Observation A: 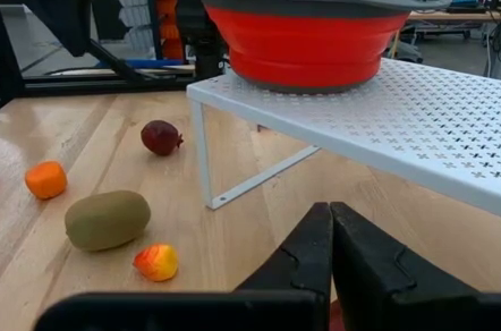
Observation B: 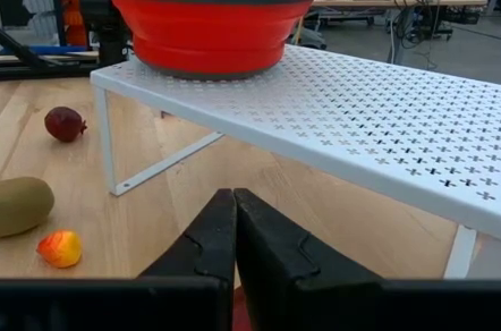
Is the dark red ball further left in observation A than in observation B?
no
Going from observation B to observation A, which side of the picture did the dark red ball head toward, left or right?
right
